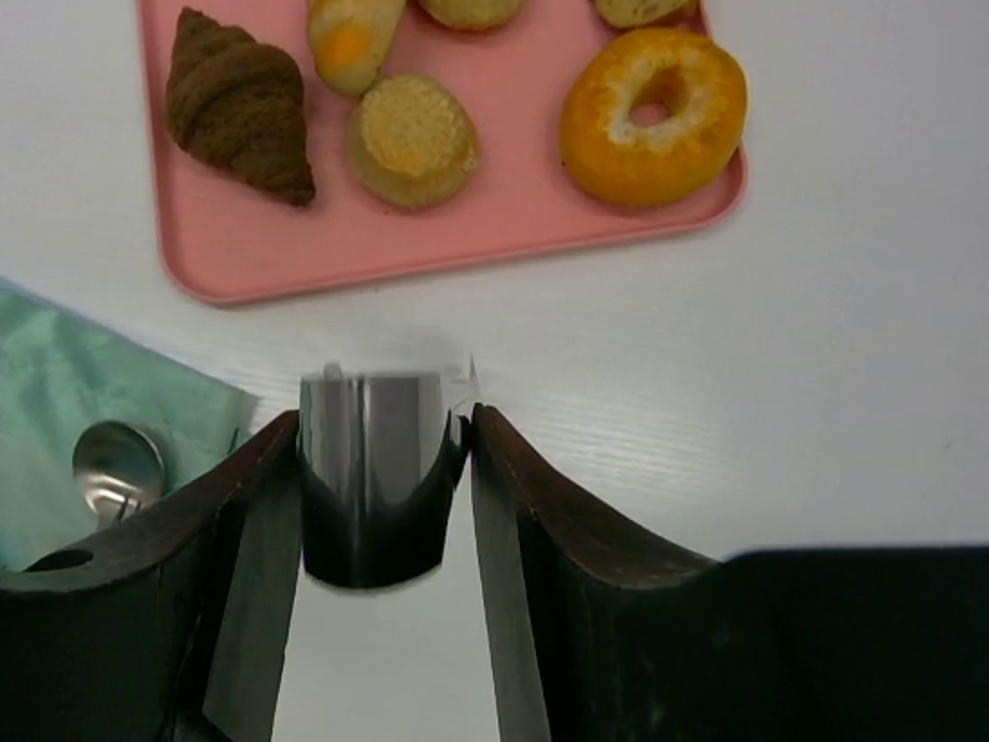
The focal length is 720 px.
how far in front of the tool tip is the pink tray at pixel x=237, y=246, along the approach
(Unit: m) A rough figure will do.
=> Depth-wise, along the approach, the pink tray at pixel x=237, y=246 lies in front of the fingers by 0.19 m.
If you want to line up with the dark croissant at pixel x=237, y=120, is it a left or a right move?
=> Relative to my fingers, the dark croissant at pixel x=237, y=120 is on my left.
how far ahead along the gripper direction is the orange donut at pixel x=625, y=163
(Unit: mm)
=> For the fingertips to be even with the orange donut at pixel x=625, y=163, the arm must advance 198 mm.
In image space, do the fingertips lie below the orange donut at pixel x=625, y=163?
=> Yes.
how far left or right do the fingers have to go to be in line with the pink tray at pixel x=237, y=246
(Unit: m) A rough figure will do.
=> The side offset from the fingertips to the pink tray at pixel x=237, y=246 works out to 0.09 m to the left.
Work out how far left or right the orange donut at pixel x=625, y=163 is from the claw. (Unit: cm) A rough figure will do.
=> The lateral shift required before the jaws line up with the orange donut at pixel x=625, y=163 is 11 cm to the right.
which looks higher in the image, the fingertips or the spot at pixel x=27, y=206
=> The spot at pixel x=27, y=206 is higher in the image.
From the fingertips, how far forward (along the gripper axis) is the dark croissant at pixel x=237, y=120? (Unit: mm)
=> To be level with the dark croissant at pixel x=237, y=120, the gripper must still advance 213 mm.
